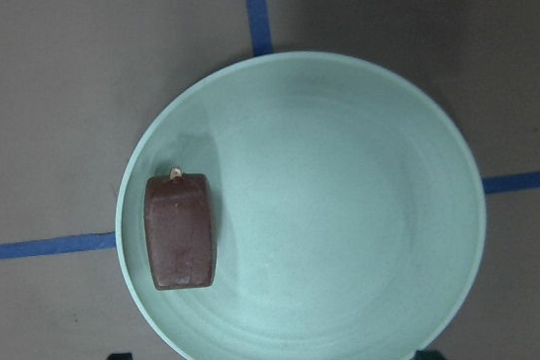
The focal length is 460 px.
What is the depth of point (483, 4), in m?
0.23
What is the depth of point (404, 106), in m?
0.23
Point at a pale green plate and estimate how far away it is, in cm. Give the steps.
Location: (345, 182)
Edges: (117, 222), (485, 222)
Size in the image = 485 - 117 = 368 px
Real size ≈ 19.5 cm
Distance from the camera = focal length × real size / size in the image = 460 × 19.5 / 368 = 24.4 cm
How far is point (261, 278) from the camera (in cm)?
28.0
